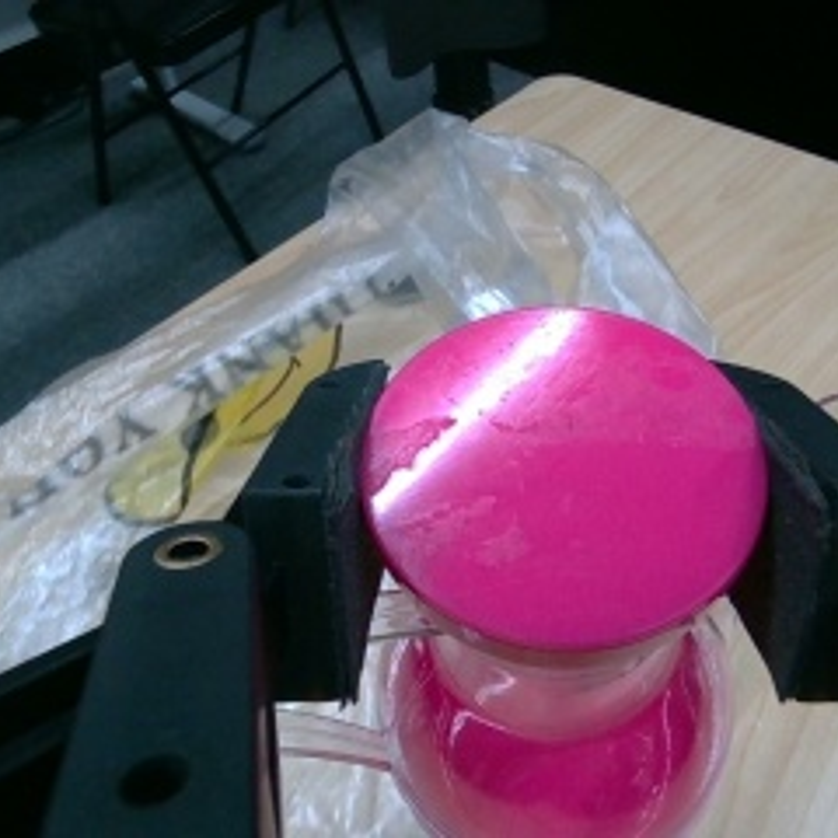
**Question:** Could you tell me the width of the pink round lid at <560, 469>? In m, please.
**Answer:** 0.046 metres

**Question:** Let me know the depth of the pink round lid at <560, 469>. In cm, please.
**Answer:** 8.5 centimetres

